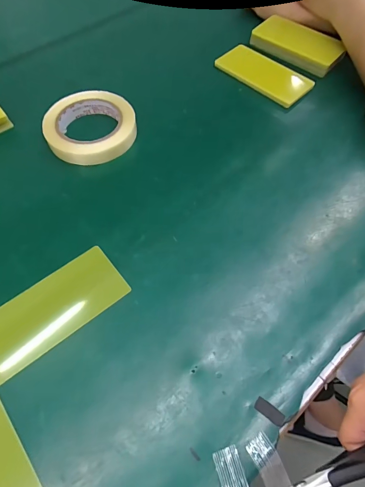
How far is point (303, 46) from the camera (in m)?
0.482
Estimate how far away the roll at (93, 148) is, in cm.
41.5
